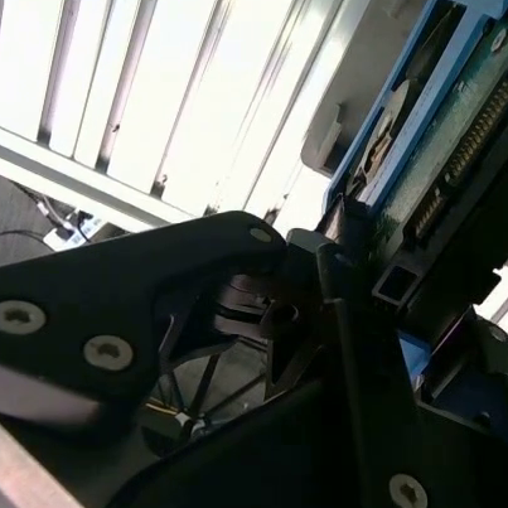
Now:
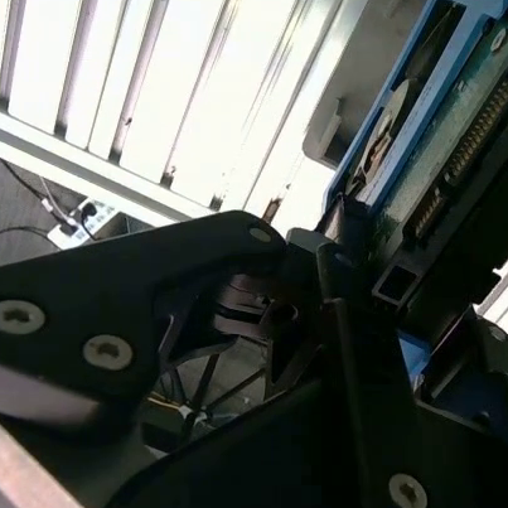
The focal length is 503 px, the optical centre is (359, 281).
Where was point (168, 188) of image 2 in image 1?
[159, 198]
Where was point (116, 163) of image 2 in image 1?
[104, 172]
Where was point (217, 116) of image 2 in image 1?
[210, 123]
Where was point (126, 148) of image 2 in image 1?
[114, 155]
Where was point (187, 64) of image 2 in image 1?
[177, 68]
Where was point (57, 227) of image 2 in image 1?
[53, 231]
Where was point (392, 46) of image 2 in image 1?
[397, 48]
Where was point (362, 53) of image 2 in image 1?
[364, 56]
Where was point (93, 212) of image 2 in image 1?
[89, 216]
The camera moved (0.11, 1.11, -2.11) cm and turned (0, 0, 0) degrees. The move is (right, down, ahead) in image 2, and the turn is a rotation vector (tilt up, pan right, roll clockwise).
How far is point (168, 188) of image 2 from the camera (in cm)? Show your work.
Match in image 1: (159, 198)
Lens distortion: small
With the camera's turn undone = (159, 198) rotated by (0, 0, 0) degrees = (159, 198)
Disparity in y = 198 - 188 = 10 px
Pixels from centre = 198 - 281 = -83 px
Depth = (focal length · move down - pixels from centre · move ahead) / disparity = (503 · 1.11 - (-83) · (-2.11)) / 10 = (558.33 - 175.13) / 10 = 383.2 / 10 = 38.3 cm
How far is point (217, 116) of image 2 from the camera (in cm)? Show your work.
Match in image 1: (210, 123)
Lens distortion: small
With the camera's turn undone = (210, 123) rotated by (0, 0, 0) degrees = (210, 123)
Disparity in x = 210 - 217 = -7 px, too small to triangulate
Depth ≈ 35.3 cm
